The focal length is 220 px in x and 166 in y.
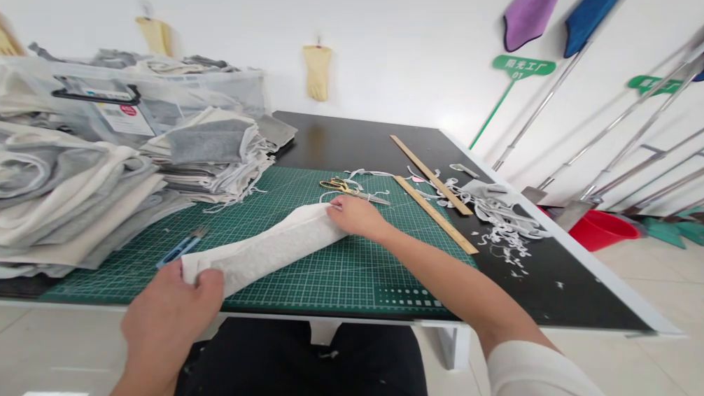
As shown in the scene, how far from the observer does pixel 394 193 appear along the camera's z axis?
1.874 ft

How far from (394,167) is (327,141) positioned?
0.452 metres

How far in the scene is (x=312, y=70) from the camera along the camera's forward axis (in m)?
1.021

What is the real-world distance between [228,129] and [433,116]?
119.8cm

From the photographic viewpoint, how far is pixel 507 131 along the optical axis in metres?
1.248

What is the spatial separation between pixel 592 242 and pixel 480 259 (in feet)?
6.326

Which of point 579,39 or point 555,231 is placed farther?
point 579,39

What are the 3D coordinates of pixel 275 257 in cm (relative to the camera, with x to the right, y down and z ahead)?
(-10.9, 11.1, 32.1)

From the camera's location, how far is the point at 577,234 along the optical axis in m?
1.524

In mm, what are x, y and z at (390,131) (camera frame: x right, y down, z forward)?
(217, -501, 1168)

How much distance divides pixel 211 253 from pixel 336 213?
0.628 ft

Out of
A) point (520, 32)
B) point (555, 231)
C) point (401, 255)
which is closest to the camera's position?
point (401, 255)

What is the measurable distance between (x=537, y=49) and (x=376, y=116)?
840 mm

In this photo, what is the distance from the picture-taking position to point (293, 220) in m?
0.392

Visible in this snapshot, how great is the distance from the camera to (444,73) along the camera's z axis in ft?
3.481

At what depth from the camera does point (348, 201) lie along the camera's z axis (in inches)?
14.07

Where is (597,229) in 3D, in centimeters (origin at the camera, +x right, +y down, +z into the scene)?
(178.0, 30.3, 150.8)

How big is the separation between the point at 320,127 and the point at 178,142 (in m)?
1.014

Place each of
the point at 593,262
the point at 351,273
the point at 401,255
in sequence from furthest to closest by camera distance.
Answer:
the point at 593,262
the point at 351,273
the point at 401,255

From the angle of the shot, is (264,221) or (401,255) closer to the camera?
(401,255)

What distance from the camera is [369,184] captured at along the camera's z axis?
599mm

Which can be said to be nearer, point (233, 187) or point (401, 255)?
point (401, 255)

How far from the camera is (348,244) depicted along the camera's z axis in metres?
0.408
